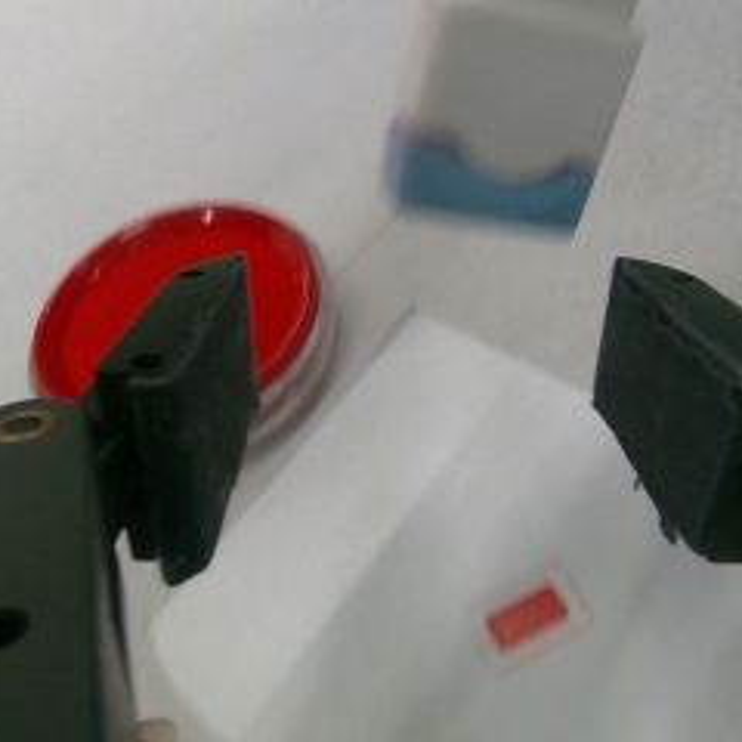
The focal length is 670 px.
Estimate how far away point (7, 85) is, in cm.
28.5
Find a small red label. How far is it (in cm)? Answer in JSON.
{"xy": [527, 616], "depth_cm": 13.1}
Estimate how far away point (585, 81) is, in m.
0.098
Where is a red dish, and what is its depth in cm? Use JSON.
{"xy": [193, 239], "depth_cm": 19.1}
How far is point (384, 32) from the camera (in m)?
0.262
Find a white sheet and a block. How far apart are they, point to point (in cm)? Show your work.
White sheet: at (425, 511), depth: about 14.7 cm
Block: at (511, 106), depth: about 9.9 cm
Gap across the image: about 7.0 cm
Depth gap = 14.7 - 9.9 = 4.8 cm
Straight-line distance = sqrt(gap across the image^2 + depth gap^2) = sqrt(7.0^2 + 4.8^2) = 8.5 cm
